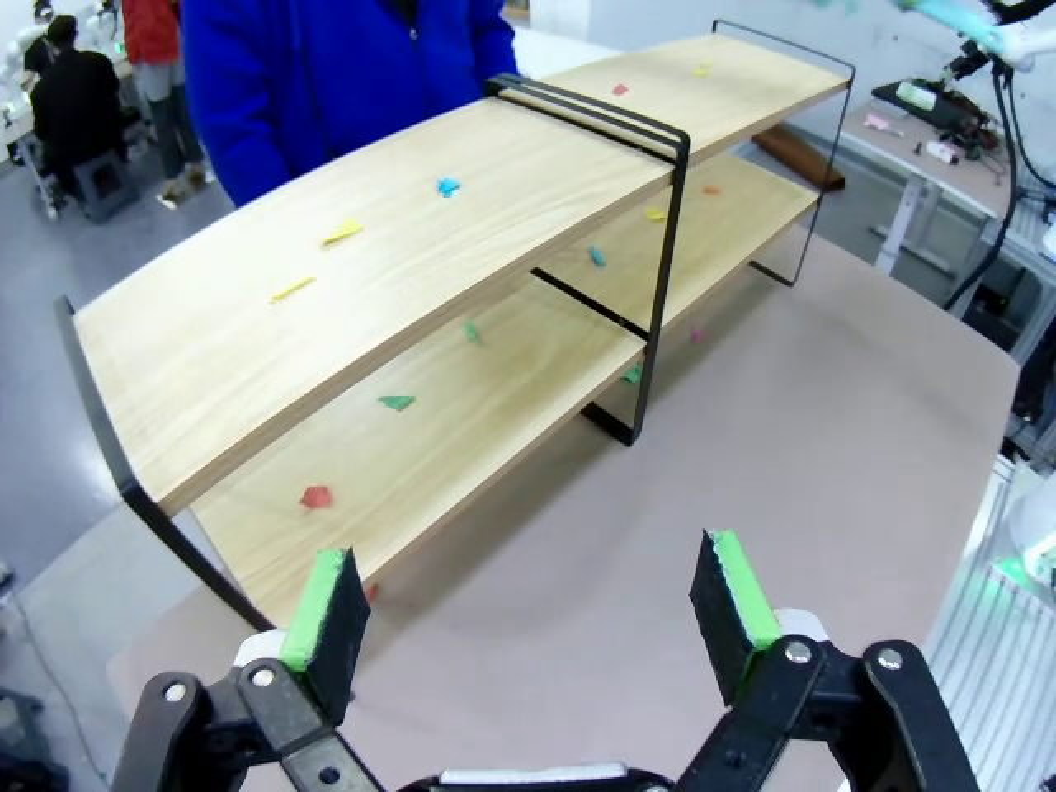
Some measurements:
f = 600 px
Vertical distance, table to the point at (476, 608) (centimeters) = 0.0
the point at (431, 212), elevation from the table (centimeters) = 34.1
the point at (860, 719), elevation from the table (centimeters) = 43.9
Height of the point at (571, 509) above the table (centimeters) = 0.0
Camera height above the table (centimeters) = 54.1
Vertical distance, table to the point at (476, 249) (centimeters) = 34.0
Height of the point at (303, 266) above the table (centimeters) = 34.0
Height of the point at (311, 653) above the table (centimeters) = 43.8
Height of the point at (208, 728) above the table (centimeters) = 44.4
